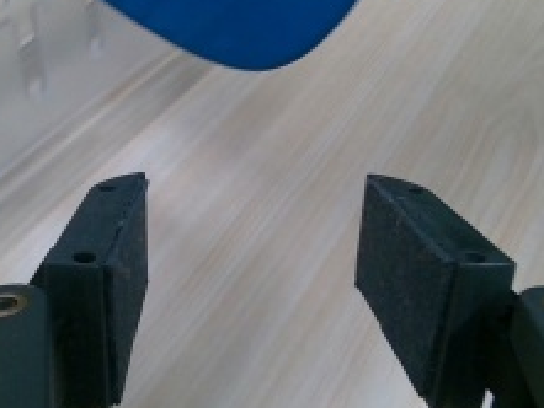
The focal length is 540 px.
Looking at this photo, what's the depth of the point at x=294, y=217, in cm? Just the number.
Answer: 24.1
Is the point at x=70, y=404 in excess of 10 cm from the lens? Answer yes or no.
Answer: No
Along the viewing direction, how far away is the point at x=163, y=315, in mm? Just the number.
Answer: 202
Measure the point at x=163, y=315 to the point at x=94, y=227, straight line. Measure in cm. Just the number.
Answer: 12.1
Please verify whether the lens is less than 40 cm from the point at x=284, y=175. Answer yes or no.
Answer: Yes
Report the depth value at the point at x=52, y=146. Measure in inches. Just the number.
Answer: 9.6
